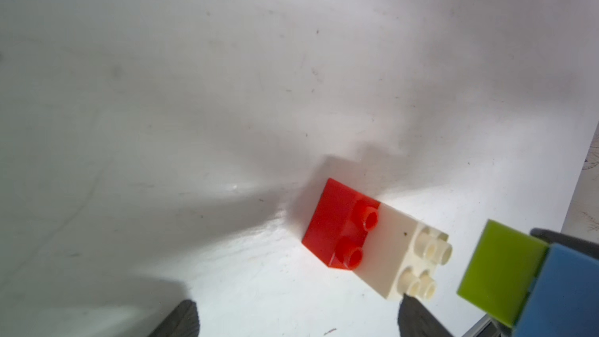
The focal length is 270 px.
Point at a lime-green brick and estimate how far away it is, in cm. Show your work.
Pixel: (509, 254)
Edges: (484, 311), (519, 232)
Apparent size = sqrt((519 - 484)^2 + (311 - 232)^2) = 86 px
Physical size ≈ 3.1 cm
Depth = focal length * physical size / apparent size = 270 * 3.1 / 86 = 9.7 cm
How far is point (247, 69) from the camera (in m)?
0.086
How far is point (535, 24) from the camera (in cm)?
20.1
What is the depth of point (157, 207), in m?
0.083
